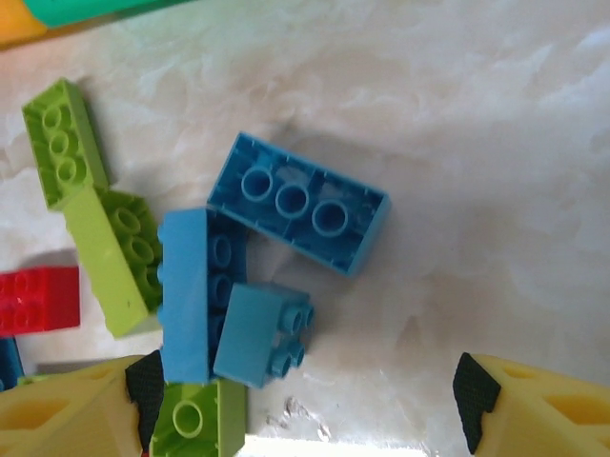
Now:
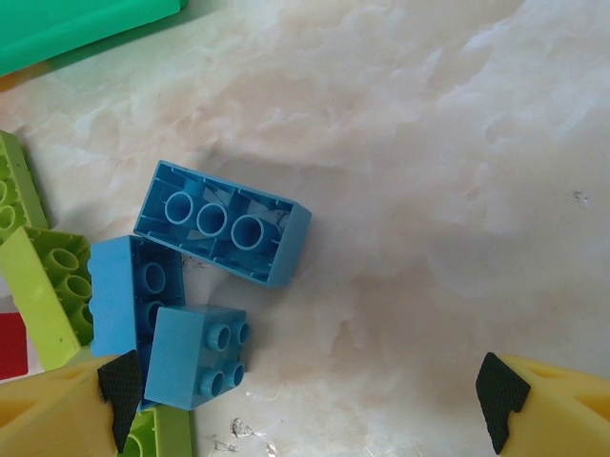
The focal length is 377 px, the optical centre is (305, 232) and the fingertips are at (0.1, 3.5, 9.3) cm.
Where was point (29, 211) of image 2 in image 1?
[91, 166]
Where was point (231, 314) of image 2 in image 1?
[299, 297]
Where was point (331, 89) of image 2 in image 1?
[423, 74]
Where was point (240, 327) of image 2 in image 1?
[308, 312]
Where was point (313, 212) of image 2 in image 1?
[393, 203]
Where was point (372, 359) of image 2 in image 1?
[437, 357]
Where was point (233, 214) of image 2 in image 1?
[312, 197]
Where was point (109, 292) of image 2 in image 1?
[182, 263]
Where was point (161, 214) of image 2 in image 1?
[237, 188]
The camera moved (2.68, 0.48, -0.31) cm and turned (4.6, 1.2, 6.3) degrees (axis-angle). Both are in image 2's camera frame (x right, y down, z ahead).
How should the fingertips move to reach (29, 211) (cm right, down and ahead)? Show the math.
In image 1: (91, 166)
Lens distortion: small
Without the rotation = (91, 166) rotated by (-4.6, -1.2, -6.3) degrees = (78, 220)
Parallax in x = 78 - 29 = 49 px
Pixels from centre = 78 - 305 = -227 px
Depth = (focal length * move right - pixels from centre * move ahead) / parallax = (377 * 2.68 - (-227) * (-0.31)) / 49 = (1010.36 - 70.37) / 49 = 939.99 / 49 = 19.2 cm
Right of the camera: about -14.3 cm
Down from the camera: about -1.1 cm
From the fingertips = (right, down, depth) - fingertips = (-14.3, -1.1, 19.2) - (0.1, 3.5, 9.3) = (-14.4, -4.6, 9.9) cm
Between the fingers? no
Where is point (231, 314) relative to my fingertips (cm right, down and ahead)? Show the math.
In image 1: (299, 297)
Lens distortion: small
Without the rotation = (299, 297) rotated by (-4.6, -1.2, -6.3) degrees = (300, 329)
Parallax in x = 300 - 231 = 69 px
Pixels from centre = 300 - 305 = -5 px
Depth = (focal length * move right - pixels from centre * move ahead) / parallax = (377 * 2.68 - (-5) * (-0.31)) / 69 = (1010.36 - 1.55) / 69 = 1008.81 / 69 = 14.6 cm
Right of the camera = (x - centre x) * depth / focal length = (231 - 305) * 14.6 / 377 = -2.9 cm
Down from the camera = (y - centre y) * depth / focal length = (314 - 232) * 14.6 / 377 = 3.2 cm
From the fingertips = (right, down, depth) - fingertips = (-2.9, 3.2, 14.6) - (0.1, 3.5, 9.3) = (-3.0, -0.3, 5.3) cm
Between the fingers? no
